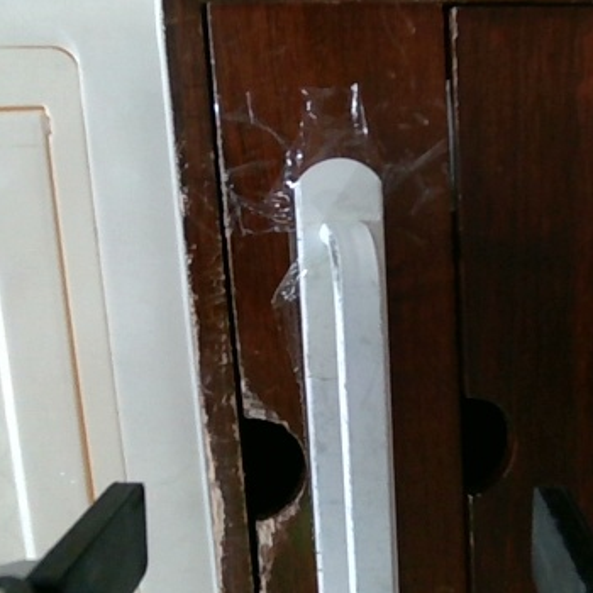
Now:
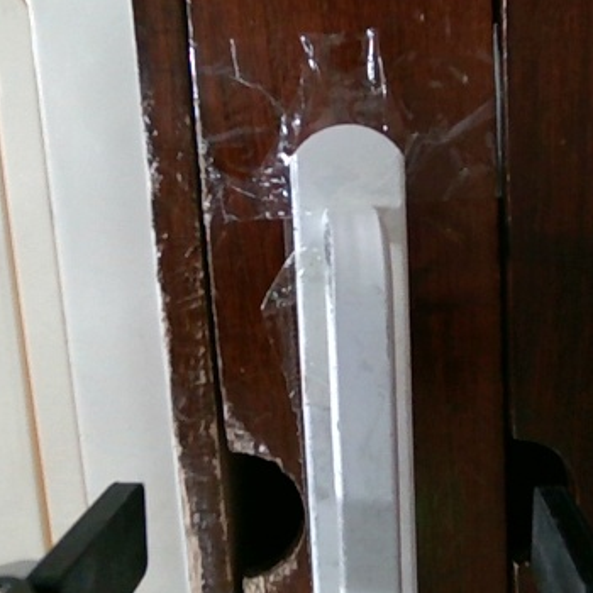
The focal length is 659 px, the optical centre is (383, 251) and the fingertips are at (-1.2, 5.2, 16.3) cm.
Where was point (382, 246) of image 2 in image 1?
[374, 250]
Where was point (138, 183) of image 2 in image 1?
[168, 205]
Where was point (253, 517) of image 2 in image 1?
[264, 470]
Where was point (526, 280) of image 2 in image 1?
[474, 274]
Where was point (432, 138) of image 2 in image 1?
[402, 167]
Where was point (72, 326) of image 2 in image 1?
[112, 323]
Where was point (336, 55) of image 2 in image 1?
[328, 104]
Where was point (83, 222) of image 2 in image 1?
[123, 238]
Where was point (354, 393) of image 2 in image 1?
[356, 361]
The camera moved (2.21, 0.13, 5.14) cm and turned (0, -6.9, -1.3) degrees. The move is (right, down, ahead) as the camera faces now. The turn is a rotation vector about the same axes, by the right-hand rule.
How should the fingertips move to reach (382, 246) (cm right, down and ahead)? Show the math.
Match in image 1: (374, 250)
Lens distortion: small
Corrected for the turn = (374, 250) rotated by (0, 6.9, 1.3) degrees = (454, 251)
Shift in x = 454 - 382 = 72 px
Pixels from centre = 454 - 383 = 71 px
Depth = (focal length * move right - pixels from centre * move ahead) / shift = (659 * 2.21 - 71 * 5.14) / 72 = (1456.39 - 364.94) / 72 = 1091.45 / 72 = 15.2 cm
Right of the camera = (x - centre x) * depth / focal length = (382 - 383) * 15.2 / 659 = 0.0 cm
Down from the camera = (y - centre y) * depth / focal length = (246 - 251) * 15.2 / 659 = -0.1 cm
Offset = (right, down, depth) - fingertips = (0.0, -0.1, 15.2) - (-1.2, 5.2, 16.3) = (1.2, -5.3, -1.1) cm
Would closing now pinch that exact spot? no
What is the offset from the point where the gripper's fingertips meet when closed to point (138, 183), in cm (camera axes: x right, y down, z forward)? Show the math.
Match in image 1: (168, 205)
Lens distortion: small
Corrected for the turn = (168, 205) rotated by (0, 6.9, 1.3) degrees = (254, 203)
Shift in x = 254 - 138 = 116 px
Pixels from centre = 254 - 383 = -129 px
Depth = (focal length * move right - pixels from centre * move ahead) / shift = (659 * 2.21 - (-129) * 5.14) / 116 = (1456.39 - (-663.06)) / 116 = 2119.45 / 116 = 18.3 cm
Right of the camera = (x - centre x) * depth / focal length = (138 - 383) * 18.3 / 659 = -6.8 cm
Down from the camera = (y - centre y) * depth / focal length = (183 - 251) * 18.3 / 659 = -1.9 cm
Offset = (right, down, depth) - fingertips = (-6.8, -1.9, 18.3) - (-1.2, 5.2, 16.3) = (-5.6, -7.1, 2.0) cm
Would closing now pinch that exact spot? no
